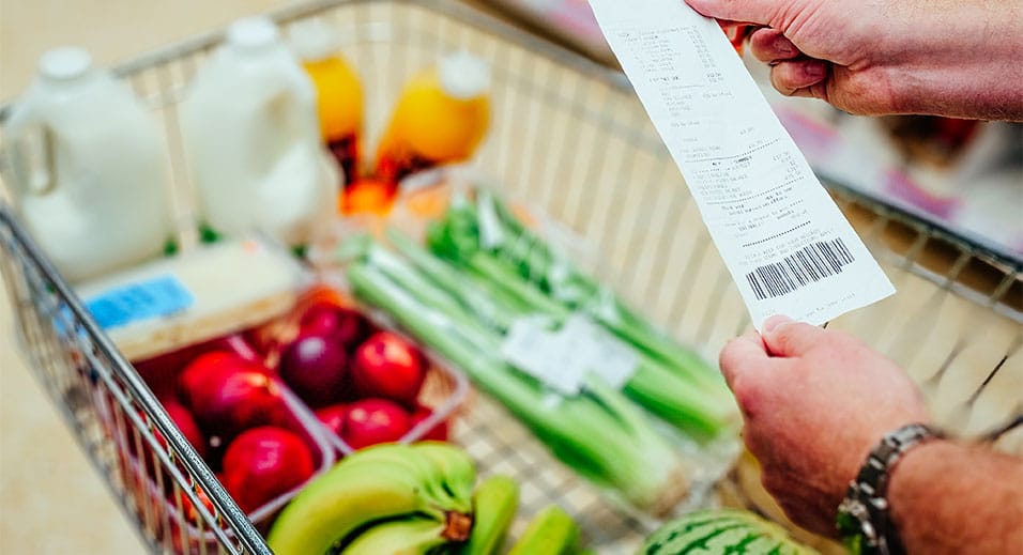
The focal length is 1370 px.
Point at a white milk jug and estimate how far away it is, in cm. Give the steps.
Location: (88, 169)
Endpoints: (54, 49), (116, 267)
Span in pixels = √((116 - 54)² + (267 - 49)²) = 227 px
True span ≈ 18.4 cm
Distance from the camera = focal length · true span / span in pixels = 1370 · 18.4 / 227 = 111.0 cm
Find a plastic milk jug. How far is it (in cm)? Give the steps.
Location: (256, 139)
Endpoints: (237, 21), (277, 240)
Span in pixels = √((277 - 237)² + (240 - 21)²) = 223 px
True span ≈ 19.4 cm
Distance from the camera = focal length · true span / span in pixels = 1370 · 19.4 / 223 = 119.2 cm
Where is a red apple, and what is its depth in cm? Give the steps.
Location: (237, 401)
Endpoints: (191, 403), (284, 400)
Span in pixels = √((284 - 191)² + (403 - 400)²) = 93 px
True span ≈ 7.1 cm
Distance from the camera = focal length · true span / span in pixels = 1370 · 7.1 / 93 = 104.6 cm
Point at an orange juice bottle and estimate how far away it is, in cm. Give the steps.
Location: (332, 92)
Endpoints: (310, 19), (357, 175)
Span in pixels = √((357 - 310)² + (175 - 19)²) = 163 px
True span ≈ 15.5 cm
Distance from the camera = focal length · true span / span in pixels = 1370 · 15.5 / 163 = 130.3 cm
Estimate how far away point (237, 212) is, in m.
1.23
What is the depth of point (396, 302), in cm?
121.5
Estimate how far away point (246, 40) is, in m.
1.16
